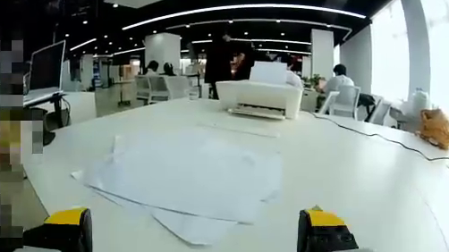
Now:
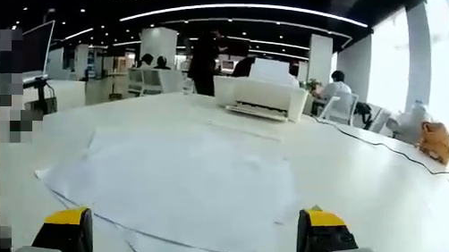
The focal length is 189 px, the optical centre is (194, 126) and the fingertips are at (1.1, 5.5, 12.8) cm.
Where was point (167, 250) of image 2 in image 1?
[180, 218]
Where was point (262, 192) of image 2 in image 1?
[254, 179]
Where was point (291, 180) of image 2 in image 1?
[280, 169]
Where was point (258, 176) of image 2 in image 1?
[253, 169]
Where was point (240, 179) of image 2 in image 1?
[236, 170]
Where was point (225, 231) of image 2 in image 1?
[222, 205]
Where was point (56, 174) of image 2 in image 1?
[90, 174]
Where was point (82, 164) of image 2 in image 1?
[111, 165]
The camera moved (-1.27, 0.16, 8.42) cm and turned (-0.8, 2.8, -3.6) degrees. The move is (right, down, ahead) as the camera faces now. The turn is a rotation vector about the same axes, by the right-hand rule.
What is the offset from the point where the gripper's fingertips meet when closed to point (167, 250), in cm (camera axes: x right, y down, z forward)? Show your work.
Match in image 1: (180, 218)
Lens distortion: too large to triangulate
Depth by eye ≈ 15.1 cm
Right of the camera ≈ -2.6 cm
Down from the camera ≈ 11.9 cm
From the fingertips = (right, down, depth) - fingertips = (-2.6, 11.9, 15.1) - (1.1, 5.5, 12.8) = (-3.7, 6.4, 2.3) cm
Would the fingertips close on that exact spot? no
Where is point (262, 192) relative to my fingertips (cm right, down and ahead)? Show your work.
Match in image 1: (254, 179)
Lens distortion: too large to triangulate
Depth by eye ≈ 25.6 cm
Right of the camera ≈ 10.1 cm
Down from the camera ≈ 9.8 cm
From the fingertips = (right, down, depth) - fingertips = (10.1, 9.8, 25.6) - (1.1, 5.5, 12.8) = (9.0, 4.3, 12.8) cm
Would the fingertips close on that exact spot? no
